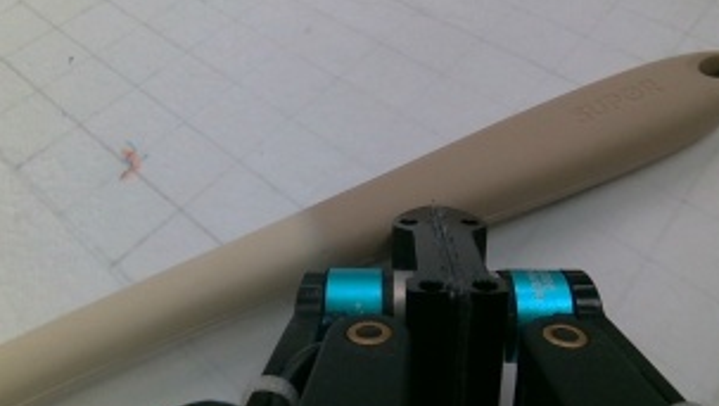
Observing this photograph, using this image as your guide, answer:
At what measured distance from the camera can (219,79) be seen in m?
0.16

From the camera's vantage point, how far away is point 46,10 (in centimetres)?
18.9

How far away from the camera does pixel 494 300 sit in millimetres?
71

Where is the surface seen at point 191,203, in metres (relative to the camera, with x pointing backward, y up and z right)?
(-0.133, 0.000, -0.043)

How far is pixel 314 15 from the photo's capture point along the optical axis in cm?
17.3

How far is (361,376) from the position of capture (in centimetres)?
6.0

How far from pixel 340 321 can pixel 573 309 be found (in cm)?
3.5

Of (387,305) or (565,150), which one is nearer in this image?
(387,305)

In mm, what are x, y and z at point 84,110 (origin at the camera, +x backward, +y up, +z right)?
(-157, 27, -81)

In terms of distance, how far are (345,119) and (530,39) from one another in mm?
64

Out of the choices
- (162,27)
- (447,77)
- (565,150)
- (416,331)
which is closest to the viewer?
(416,331)

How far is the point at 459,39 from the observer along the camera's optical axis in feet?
0.53

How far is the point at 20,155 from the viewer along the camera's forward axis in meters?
0.15

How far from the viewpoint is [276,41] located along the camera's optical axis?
0.17 metres

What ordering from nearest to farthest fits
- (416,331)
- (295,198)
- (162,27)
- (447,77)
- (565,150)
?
1. (416,331)
2. (565,150)
3. (295,198)
4. (447,77)
5. (162,27)

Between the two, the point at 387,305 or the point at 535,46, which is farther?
the point at 535,46

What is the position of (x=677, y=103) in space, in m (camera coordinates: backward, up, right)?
(-0.108, 0.022, 0.069)

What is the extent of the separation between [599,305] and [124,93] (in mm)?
144

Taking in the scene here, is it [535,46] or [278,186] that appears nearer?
[278,186]

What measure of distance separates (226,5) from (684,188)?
0.498ft

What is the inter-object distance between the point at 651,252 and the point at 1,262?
154 mm

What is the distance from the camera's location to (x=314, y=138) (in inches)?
5.60

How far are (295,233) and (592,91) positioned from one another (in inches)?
2.91
